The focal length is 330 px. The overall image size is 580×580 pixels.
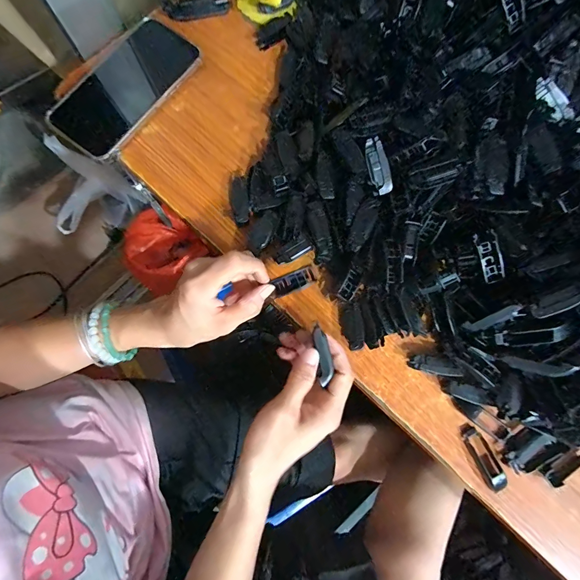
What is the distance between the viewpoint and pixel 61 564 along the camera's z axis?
221mm

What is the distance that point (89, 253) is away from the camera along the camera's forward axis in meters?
0.92

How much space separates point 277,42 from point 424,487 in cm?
56.4

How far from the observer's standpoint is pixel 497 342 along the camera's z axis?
0.28m

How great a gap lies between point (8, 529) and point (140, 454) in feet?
0.55

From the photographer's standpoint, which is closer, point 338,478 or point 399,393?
point 399,393

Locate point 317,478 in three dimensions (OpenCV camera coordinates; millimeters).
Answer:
(36, 248, 436)

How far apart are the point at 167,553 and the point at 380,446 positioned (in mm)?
306

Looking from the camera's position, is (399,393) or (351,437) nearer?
(399,393)

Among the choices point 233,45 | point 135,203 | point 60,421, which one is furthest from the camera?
point 135,203

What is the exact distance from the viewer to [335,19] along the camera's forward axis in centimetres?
34.4

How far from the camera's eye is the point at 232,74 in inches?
14.67

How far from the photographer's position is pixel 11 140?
39.54 inches

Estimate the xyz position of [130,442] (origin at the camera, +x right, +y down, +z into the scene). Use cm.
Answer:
(-17.8, 17.0, 36.9)

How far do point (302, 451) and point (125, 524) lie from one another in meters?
0.21

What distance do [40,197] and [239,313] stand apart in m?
0.97

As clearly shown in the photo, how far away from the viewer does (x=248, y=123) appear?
0.36 metres

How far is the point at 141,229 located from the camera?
826 mm

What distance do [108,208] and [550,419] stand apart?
3.328ft

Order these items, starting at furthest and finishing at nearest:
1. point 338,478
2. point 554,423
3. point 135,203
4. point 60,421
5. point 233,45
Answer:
point 135,203 → point 338,478 → point 233,45 → point 60,421 → point 554,423

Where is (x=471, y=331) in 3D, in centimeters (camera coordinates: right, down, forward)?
(16.3, 3.7, 29.7)

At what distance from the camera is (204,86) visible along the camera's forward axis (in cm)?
36.9
